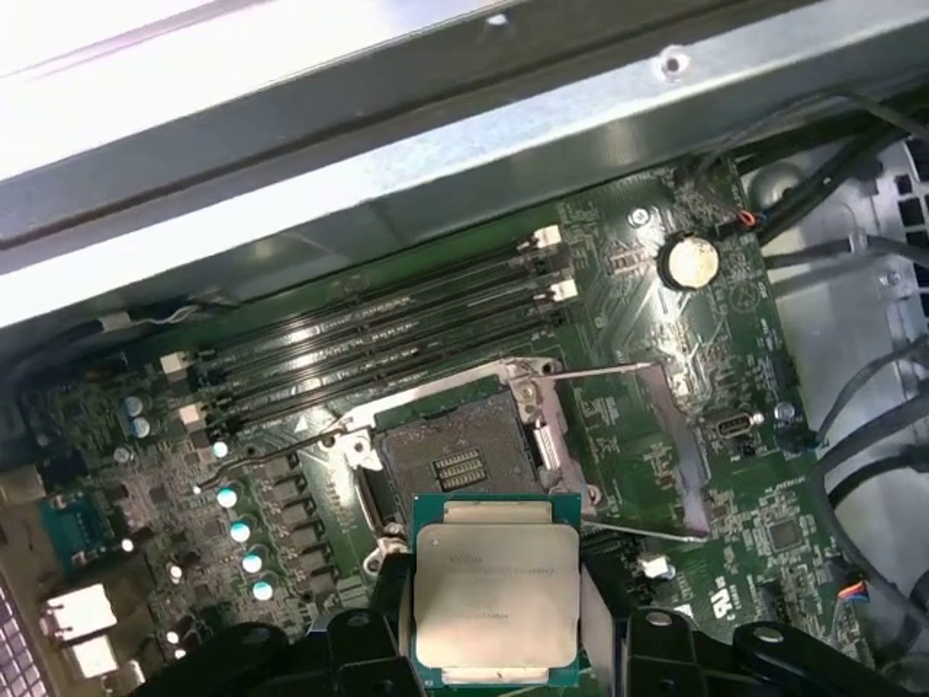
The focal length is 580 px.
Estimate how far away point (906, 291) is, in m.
0.244
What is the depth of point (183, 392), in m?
0.216
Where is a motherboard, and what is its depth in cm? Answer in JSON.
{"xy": [582, 344], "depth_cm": 23.4}
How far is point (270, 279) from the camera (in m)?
0.219
